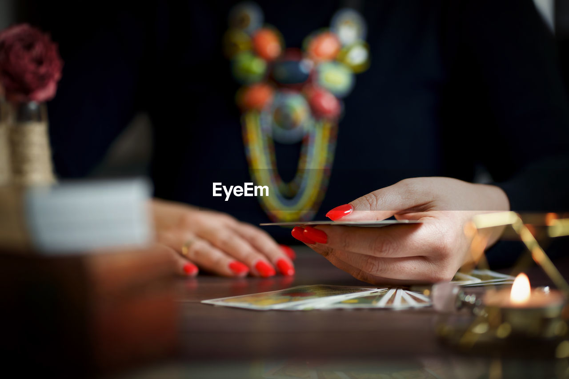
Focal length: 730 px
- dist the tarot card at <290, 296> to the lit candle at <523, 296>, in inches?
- The lit candle at <523, 296> lies at a distance from the tarot card at <290, 296> of about 5.9 in.
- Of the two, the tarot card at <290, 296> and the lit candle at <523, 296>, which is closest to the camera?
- Between the tarot card at <290, 296> and the lit candle at <523, 296>, the one that comes first in depth is the lit candle.
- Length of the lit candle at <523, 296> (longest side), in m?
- The true length of the lit candle at <523, 296>, not its pixel size, is 0.044 m.
